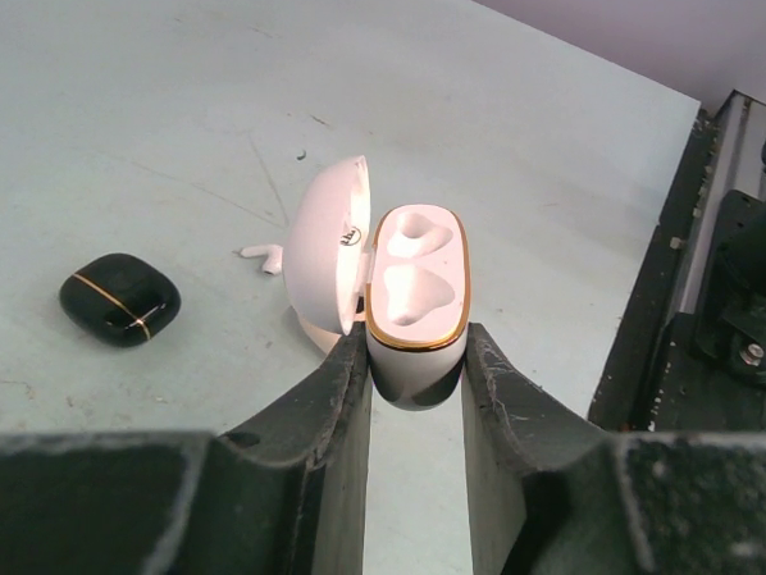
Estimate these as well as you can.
The estimated width of the small black case at (121, 300) is 0.051 metres.
Of the white charging case at (406, 270) and the small black case at (121, 300), nearest the camera position is the white charging case.
The distance of the small black case at (121, 300) from the white charging case at (406, 270) is about 0.206 metres.
